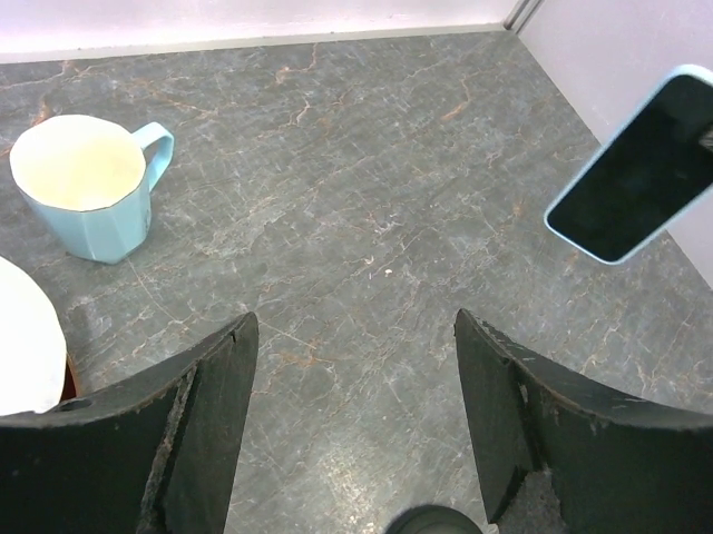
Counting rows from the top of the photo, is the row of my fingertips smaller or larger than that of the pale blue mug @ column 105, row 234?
Larger.
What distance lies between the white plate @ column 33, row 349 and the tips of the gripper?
About 26.8 cm.
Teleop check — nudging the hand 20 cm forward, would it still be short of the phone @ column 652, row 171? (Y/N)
N.
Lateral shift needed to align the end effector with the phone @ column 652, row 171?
20.3 cm to the right.
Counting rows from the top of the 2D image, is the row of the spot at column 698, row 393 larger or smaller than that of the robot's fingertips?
Larger.
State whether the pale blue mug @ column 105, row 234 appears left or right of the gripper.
Left.
